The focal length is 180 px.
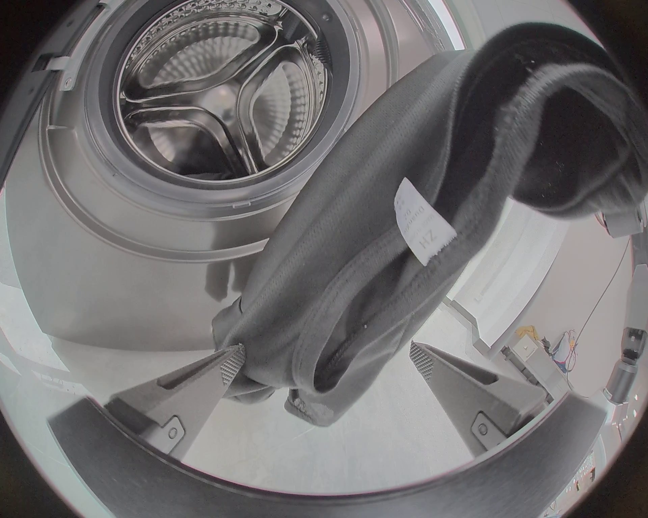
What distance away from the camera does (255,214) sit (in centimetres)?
21.8

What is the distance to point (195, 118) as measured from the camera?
0.27 m

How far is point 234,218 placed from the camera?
0.20 metres

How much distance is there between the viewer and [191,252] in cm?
19.2

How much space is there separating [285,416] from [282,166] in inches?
17.64

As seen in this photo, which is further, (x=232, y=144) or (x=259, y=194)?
(x=232, y=144)

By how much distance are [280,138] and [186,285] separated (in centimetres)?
44.6

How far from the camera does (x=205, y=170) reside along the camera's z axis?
1.183ft

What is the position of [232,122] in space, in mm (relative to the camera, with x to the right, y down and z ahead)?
(-214, -320, 318)

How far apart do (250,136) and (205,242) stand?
0.33 metres

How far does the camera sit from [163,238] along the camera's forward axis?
165 mm

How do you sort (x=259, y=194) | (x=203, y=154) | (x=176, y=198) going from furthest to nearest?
(x=203, y=154), (x=259, y=194), (x=176, y=198)

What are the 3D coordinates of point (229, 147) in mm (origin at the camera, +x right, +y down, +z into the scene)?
(-231, -275, 354)

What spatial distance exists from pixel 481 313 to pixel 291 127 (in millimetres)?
2690

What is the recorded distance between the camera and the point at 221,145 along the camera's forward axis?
34.1 centimetres

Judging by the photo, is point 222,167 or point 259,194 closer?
point 259,194

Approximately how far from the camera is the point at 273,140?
0.42 metres
